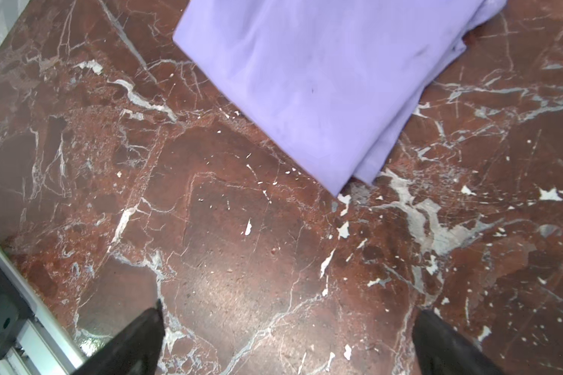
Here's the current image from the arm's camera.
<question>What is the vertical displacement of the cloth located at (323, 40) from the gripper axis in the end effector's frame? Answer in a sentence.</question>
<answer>Measured in the wrist cam image, the cloth located at (323, 40)'s vertical distance from the end effector's aim line is 8.5 cm up.</answer>
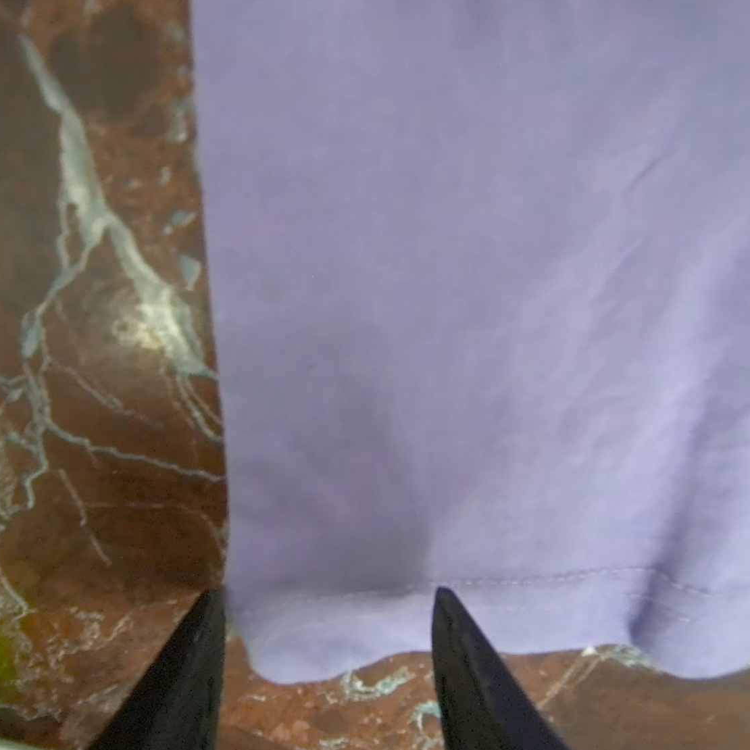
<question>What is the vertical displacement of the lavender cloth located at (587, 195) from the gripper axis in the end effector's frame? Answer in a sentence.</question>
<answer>Measured in the wrist cam image, the lavender cloth's vertical distance from the end effector's aim line is 7.6 cm up.</answer>
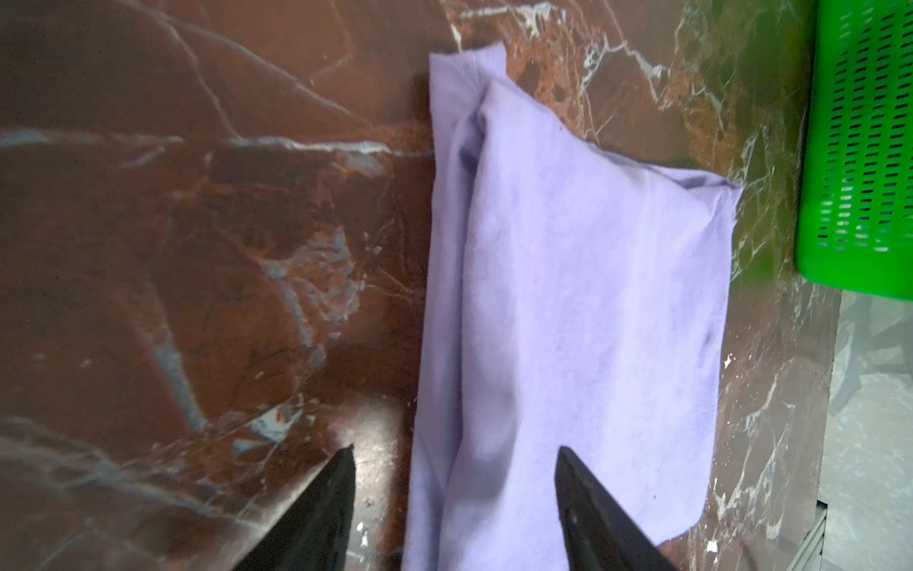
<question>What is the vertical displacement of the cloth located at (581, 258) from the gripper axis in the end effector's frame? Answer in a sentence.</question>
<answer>Measured in the wrist cam image, the cloth's vertical distance from the end effector's aim line is 3.8 cm up.</answer>
